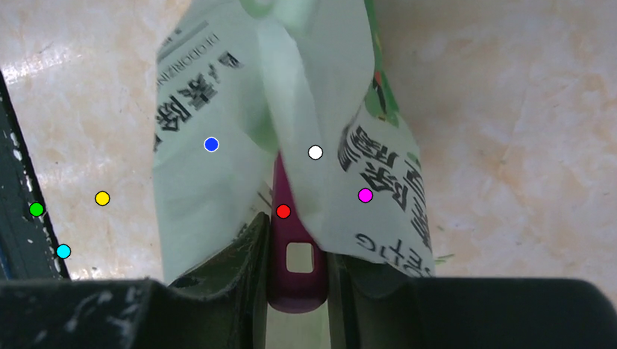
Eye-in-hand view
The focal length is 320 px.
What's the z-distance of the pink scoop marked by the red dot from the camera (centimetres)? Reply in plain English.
Looks like 12.5 cm.
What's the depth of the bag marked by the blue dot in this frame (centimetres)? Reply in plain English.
Roughly 11.7 cm from the viewpoint.
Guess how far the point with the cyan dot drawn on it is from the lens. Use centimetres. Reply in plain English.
Approximately 35.1 cm.
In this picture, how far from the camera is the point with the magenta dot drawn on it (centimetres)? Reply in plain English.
Looks like 11.5 cm.
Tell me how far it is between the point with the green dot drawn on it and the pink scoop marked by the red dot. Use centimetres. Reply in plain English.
Roughly 36.0 cm.
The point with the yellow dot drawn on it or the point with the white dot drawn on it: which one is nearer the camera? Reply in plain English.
The point with the white dot drawn on it is in front.
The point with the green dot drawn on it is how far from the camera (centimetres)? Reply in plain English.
It's roughly 34.6 cm from the lens.
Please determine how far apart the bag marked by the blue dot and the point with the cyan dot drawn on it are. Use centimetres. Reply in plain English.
Estimated: 34.4 cm.
